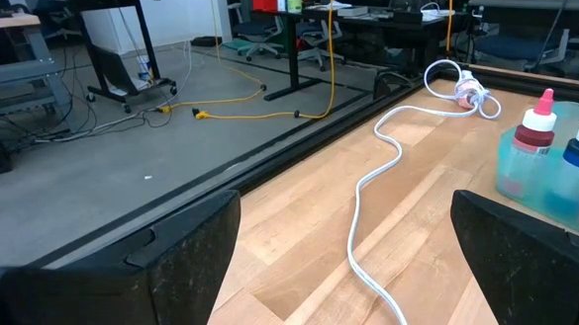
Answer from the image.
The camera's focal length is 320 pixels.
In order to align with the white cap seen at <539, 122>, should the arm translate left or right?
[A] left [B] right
[B]
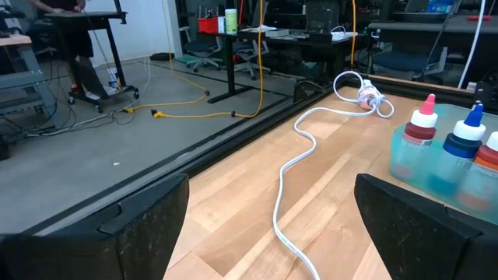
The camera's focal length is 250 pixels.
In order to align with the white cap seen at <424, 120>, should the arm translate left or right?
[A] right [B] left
[A]
